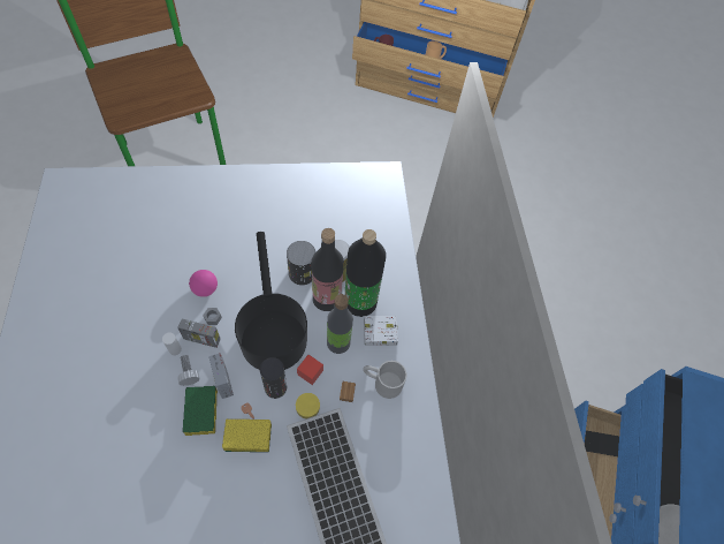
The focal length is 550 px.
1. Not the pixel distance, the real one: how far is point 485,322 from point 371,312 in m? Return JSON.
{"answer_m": 0.29}
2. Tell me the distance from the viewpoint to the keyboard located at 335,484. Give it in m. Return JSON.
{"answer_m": 1.21}
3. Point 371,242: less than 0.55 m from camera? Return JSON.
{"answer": false}
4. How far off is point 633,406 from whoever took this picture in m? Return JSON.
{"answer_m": 1.73}
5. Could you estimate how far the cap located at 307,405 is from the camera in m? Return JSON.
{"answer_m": 1.29}
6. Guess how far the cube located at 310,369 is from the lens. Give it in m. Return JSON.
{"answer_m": 1.31}
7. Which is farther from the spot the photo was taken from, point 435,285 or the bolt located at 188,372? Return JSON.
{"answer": "point 435,285"}
